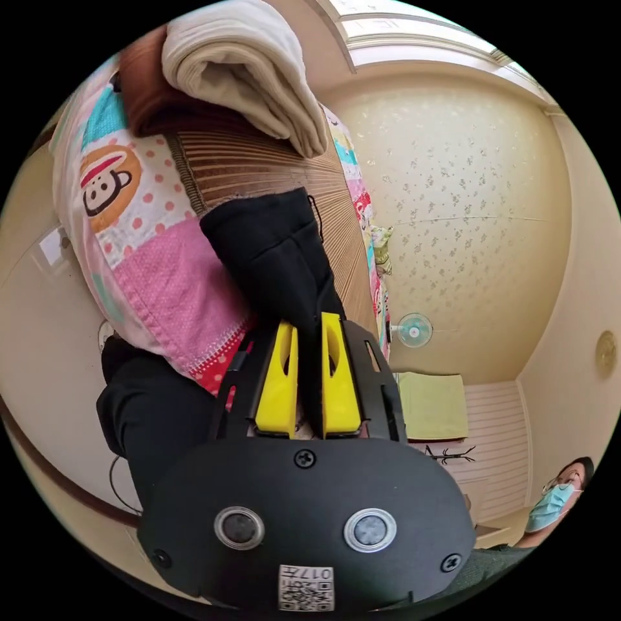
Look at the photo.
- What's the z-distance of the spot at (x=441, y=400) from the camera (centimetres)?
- Its depth is about 221.4 centimetres.
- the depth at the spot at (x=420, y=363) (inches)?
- Depth: 101.1 inches.
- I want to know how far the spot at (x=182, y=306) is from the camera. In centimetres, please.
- The camera is 16.5 centimetres from the spot at (x=182, y=306).
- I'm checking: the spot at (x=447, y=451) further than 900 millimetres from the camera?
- yes
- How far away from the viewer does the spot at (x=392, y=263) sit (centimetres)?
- Looks like 182.8 centimetres.
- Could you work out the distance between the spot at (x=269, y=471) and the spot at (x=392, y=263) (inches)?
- About 82.1 inches.
